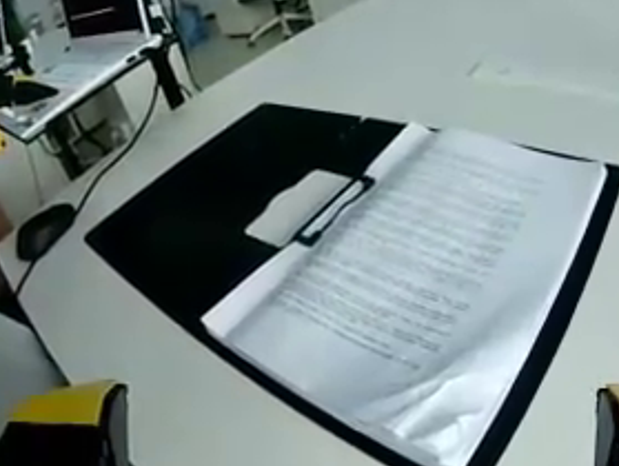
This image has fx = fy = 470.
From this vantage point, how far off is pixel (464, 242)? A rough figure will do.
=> 13 inches.
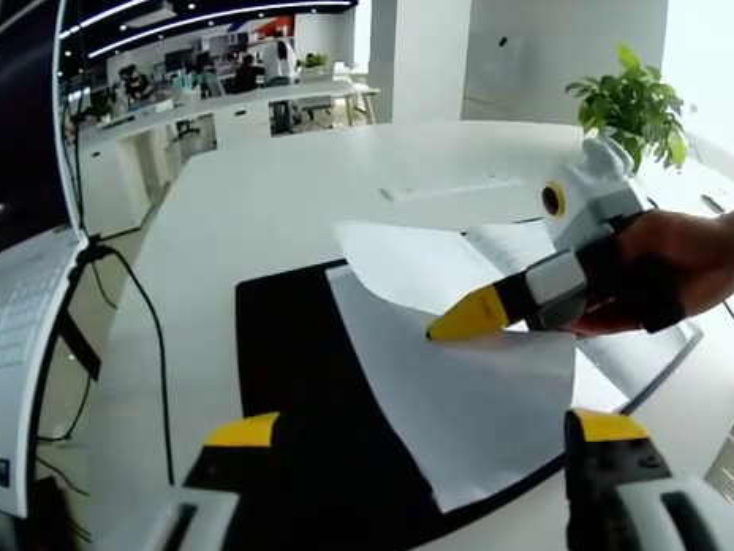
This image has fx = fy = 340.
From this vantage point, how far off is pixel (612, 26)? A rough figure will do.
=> 59 inches.
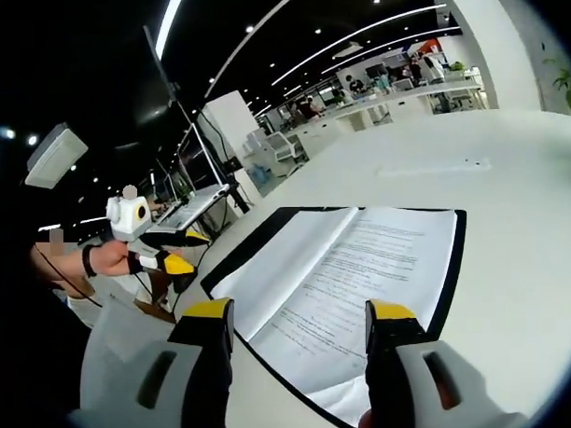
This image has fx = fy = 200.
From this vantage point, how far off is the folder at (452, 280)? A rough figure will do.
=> 6 inches.
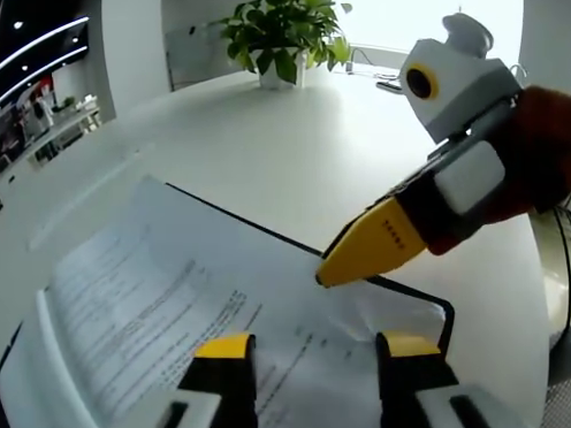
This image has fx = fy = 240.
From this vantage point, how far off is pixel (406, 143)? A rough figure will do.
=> 12 inches.
